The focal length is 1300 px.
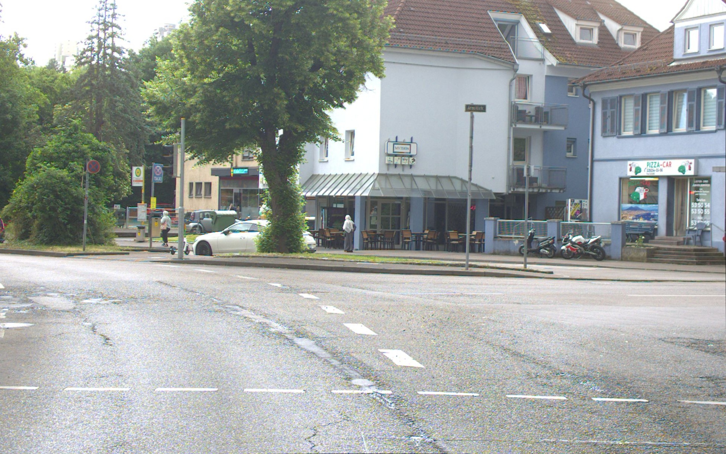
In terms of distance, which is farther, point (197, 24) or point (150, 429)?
point (197, 24)

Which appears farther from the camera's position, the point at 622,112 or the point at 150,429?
the point at 622,112

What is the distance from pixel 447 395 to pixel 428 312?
29.1ft

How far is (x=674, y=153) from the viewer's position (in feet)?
166

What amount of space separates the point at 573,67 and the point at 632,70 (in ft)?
24.7

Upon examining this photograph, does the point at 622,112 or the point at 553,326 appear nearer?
the point at 553,326

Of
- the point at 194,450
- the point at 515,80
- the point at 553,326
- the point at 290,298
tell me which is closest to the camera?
the point at 194,450

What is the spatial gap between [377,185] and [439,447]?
162 ft

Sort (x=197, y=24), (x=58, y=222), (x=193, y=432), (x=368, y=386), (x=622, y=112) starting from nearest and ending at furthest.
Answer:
(x=193, y=432), (x=368, y=386), (x=197, y=24), (x=58, y=222), (x=622, y=112)

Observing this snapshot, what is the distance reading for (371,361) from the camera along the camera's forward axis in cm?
1272

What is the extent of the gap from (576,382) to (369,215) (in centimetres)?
4652

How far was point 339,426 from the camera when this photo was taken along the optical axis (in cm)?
890

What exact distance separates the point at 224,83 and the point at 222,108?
1525mm

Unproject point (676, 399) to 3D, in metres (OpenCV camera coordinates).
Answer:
(2.64, 1.47, 10.84)

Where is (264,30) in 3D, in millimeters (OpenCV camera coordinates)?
(-2731, -5422, 36911)

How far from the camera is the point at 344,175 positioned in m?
60.4

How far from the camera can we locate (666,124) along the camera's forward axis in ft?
169

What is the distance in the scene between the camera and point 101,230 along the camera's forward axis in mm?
44050

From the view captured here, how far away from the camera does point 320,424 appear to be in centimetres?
906

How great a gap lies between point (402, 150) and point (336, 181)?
5223mm

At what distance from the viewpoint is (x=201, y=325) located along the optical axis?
52.9 feet

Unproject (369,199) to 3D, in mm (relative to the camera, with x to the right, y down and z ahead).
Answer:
(416, -1037, 58201)

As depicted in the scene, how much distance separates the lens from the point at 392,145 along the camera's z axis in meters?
56.5
